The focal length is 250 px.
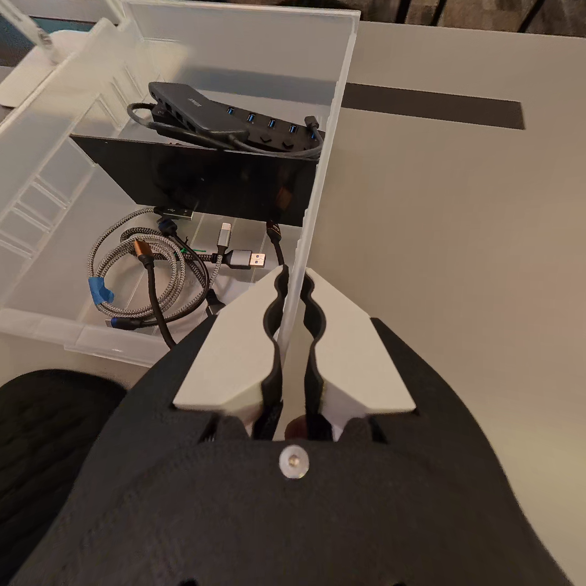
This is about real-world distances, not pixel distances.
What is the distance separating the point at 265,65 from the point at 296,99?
70 mm

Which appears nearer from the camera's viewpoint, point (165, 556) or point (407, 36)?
point (165, 556)

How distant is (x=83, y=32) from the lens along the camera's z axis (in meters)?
0.372

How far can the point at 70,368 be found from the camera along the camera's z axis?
0.704 ft

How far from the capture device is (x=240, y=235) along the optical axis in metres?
0.240

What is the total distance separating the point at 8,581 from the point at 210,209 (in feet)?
0.938

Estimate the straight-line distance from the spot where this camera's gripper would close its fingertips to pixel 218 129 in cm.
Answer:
12.1

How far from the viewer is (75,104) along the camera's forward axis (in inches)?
8.25

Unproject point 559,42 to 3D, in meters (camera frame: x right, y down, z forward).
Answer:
(0.368, -0.345, 0.339)

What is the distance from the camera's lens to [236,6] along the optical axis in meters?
0.227

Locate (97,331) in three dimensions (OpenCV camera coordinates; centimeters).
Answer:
(-13.4, 2.6, 16.8)

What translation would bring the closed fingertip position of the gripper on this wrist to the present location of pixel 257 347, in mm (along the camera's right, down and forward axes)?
(-12, 33, -72)

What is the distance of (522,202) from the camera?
25.7 centimetres

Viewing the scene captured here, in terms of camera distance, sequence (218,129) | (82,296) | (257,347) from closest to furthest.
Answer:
(257,347) → (218,129) → (82,296)

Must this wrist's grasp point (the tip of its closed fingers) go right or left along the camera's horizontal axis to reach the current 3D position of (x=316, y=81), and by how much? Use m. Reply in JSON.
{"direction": "right", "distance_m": 0.024}

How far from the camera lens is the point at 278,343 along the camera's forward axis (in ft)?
0.410

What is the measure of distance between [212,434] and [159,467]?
13 mm

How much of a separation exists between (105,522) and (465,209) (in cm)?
32.6

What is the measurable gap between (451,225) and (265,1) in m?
2.452

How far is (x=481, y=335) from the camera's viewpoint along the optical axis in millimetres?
214

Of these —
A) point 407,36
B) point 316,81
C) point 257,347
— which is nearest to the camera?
point 257,347

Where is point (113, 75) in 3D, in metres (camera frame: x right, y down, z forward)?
(-0.172, -0.208, 0.235)

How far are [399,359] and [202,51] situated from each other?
0.326 m

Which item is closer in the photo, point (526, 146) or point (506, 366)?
point (506, 366)

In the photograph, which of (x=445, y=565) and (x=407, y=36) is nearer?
(x=445, y=565)

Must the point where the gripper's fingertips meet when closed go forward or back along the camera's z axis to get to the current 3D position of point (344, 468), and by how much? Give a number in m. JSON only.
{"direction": "back", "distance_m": 0.104}

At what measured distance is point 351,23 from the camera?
215mm
